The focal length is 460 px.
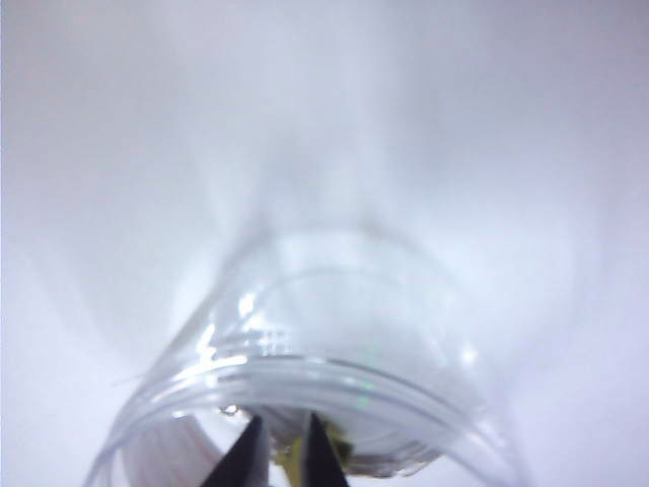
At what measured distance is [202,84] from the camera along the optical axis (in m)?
0.119

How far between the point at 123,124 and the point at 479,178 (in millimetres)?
97

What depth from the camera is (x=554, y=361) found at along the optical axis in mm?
142

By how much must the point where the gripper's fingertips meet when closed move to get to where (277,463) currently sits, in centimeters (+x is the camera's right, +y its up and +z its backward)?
(-1.0, -3.9, -6.8)

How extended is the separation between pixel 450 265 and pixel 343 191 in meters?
0.038

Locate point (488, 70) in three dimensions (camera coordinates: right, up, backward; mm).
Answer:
(37, 41, -110)

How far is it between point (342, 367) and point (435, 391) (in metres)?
0.031

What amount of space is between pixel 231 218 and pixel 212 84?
3.7 cm

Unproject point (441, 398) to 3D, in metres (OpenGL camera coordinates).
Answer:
(0.035, -0.050, -0.150)

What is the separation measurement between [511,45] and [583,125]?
0.087 feet

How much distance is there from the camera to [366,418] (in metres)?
0.153

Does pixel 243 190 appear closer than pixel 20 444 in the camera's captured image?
Yes

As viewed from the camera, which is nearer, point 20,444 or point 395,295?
point 395,295

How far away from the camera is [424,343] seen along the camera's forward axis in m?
0.144

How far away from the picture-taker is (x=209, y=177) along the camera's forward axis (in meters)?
0.130

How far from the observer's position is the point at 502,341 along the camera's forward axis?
141 millimetres

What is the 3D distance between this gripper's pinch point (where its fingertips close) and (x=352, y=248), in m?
0.056

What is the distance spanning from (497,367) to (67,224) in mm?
141

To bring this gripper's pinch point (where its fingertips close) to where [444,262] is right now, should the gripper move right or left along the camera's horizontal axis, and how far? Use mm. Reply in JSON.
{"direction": "right", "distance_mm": 41}

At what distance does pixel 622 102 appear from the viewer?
0.109m

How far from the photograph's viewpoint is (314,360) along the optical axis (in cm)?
14.8

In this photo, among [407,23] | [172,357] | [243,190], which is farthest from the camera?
[172,357]

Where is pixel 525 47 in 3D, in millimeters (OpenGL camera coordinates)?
(44, 45, -107)

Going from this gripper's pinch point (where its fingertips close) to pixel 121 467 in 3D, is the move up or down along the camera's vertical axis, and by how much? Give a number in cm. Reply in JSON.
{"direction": "down", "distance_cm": 4.9}

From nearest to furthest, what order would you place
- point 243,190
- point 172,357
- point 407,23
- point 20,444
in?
point 407,23
point 243,190
point 172,357
point 20,444

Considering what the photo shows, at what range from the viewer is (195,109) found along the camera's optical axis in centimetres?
12.2

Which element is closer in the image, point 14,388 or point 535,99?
point 535,99
